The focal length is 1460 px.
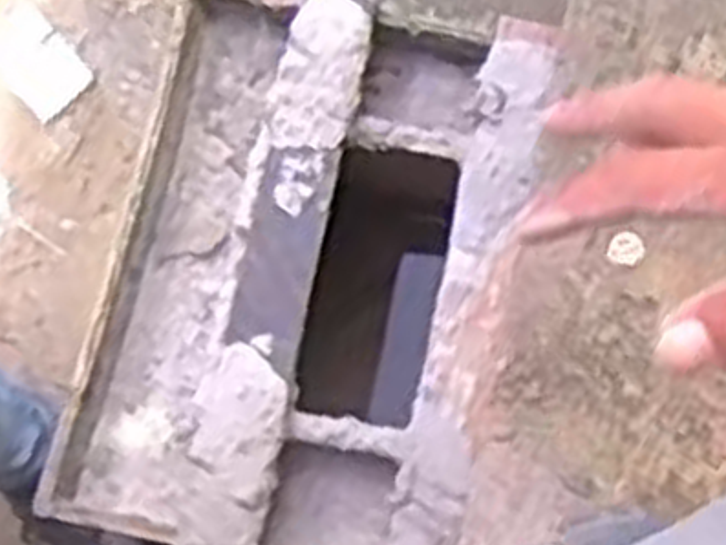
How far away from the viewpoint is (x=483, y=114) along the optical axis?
1.330m

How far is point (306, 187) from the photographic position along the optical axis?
1.323 m

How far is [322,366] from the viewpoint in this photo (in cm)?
167.1

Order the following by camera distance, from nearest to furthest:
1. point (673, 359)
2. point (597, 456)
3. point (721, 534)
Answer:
point (721, 534), point (673, 359), point (597, 456)

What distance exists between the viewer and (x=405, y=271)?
1.722m

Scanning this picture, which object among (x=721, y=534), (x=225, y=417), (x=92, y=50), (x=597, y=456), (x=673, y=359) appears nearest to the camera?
(x=721, y=534)

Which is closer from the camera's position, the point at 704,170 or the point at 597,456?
the point at 704,170

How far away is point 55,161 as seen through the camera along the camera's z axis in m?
1.769

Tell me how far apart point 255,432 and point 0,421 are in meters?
0.255

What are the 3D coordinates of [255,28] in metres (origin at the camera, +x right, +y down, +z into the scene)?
(-0.102, -0.235, 1.423)

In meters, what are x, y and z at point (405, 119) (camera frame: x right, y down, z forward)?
(0.040, -0.145, 1.384)

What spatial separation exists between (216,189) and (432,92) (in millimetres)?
225

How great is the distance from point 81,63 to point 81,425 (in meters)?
0.564

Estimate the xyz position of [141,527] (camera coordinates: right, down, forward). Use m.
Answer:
(-0.194, 0.226, 1.332)

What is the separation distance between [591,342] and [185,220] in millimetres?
568

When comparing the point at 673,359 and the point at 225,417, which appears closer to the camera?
the point at 673,359

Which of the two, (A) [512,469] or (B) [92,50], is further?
(B) [92,50]

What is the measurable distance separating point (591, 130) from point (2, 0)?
1.440 meters

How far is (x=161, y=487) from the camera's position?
4.524 ft

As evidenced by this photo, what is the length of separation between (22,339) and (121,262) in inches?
15.53

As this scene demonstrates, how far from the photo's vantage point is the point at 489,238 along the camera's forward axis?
1278 mm

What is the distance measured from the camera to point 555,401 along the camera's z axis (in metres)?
0.939

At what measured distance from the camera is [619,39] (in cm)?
98.1
